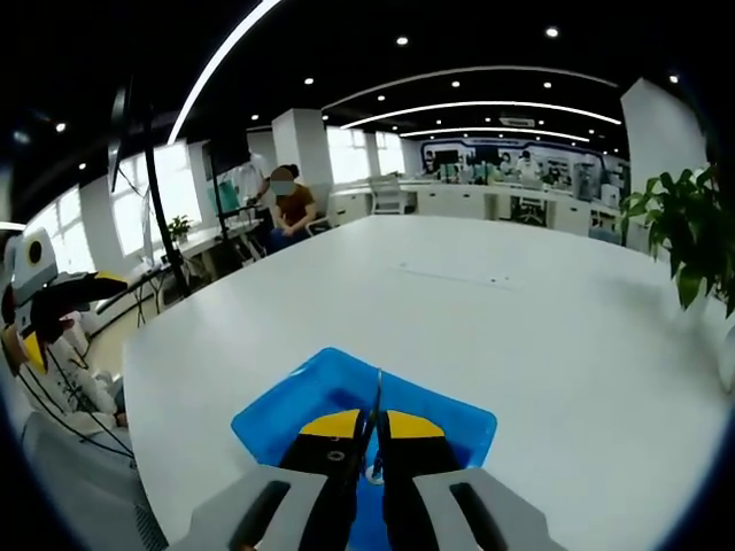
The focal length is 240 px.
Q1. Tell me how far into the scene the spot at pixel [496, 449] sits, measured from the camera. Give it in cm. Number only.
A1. 15.5

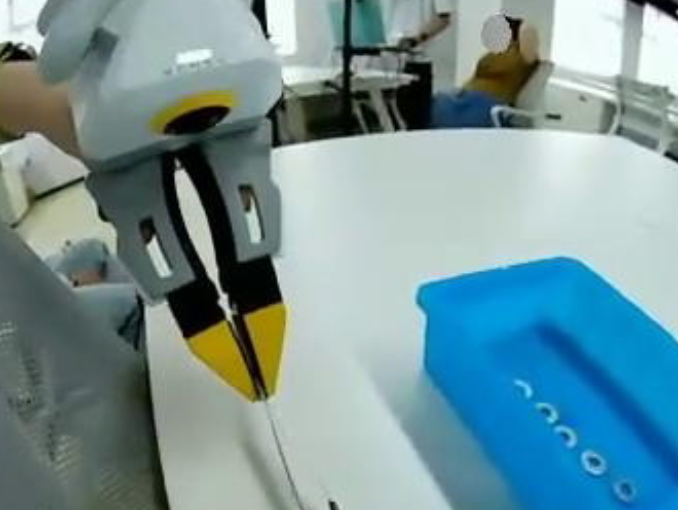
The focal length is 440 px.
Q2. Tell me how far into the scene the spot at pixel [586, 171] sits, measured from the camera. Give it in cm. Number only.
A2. 64.8

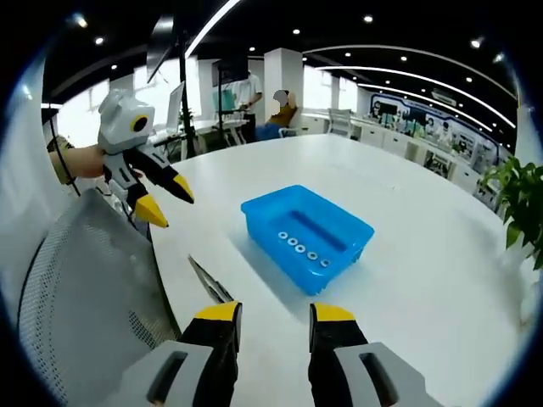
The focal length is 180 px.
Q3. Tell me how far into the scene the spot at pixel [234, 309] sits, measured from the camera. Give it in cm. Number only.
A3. 9.3

